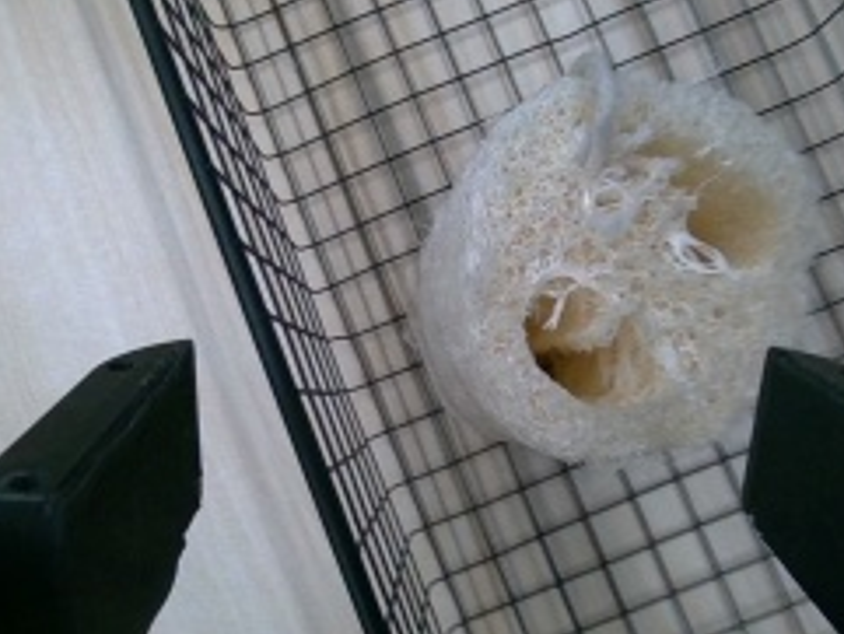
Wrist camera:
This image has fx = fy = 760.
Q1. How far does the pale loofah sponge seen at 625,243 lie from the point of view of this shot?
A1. The depth is 12 cm.

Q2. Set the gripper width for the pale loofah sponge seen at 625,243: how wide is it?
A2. roughly 6 cm

